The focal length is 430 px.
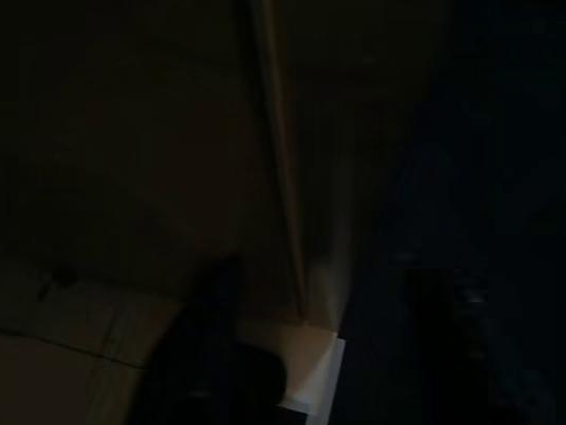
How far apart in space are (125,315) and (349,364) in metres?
0.366

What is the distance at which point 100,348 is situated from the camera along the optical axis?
683 millimetres

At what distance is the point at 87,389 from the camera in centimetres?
65.4

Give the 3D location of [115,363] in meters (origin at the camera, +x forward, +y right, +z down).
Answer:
(0.666, -0.260, 0.235)

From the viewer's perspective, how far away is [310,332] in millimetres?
628

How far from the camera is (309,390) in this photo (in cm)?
60.9

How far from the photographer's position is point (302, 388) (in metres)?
0.610

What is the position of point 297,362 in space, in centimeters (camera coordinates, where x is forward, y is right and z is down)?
(62.1, 2.1, 21.9)

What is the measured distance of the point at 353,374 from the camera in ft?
2.012

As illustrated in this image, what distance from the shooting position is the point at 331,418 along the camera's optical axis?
0.593 meters

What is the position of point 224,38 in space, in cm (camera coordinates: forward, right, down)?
(11.0, -1.5, -4.5)

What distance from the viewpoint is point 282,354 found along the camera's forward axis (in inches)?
24.59

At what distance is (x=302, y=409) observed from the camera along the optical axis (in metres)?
0.599
